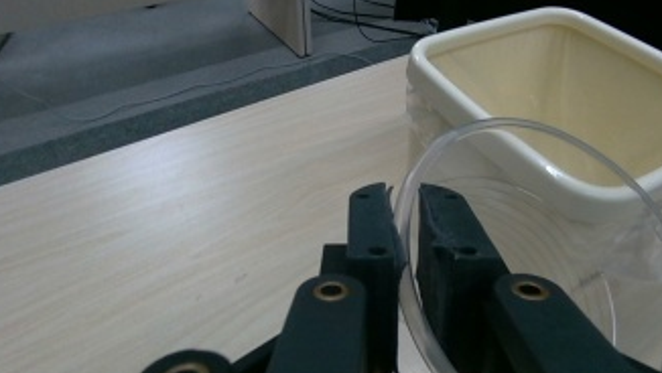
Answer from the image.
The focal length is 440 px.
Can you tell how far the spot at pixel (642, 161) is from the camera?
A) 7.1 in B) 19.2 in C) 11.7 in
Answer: C)
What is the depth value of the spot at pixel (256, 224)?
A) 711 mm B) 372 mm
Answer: B)
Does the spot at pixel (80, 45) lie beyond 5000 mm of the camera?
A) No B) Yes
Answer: A)
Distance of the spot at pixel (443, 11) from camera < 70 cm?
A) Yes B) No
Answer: B)
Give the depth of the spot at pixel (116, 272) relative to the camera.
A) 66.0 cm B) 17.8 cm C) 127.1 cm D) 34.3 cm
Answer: D)
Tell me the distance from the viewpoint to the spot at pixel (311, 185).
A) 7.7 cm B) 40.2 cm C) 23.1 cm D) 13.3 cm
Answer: B)
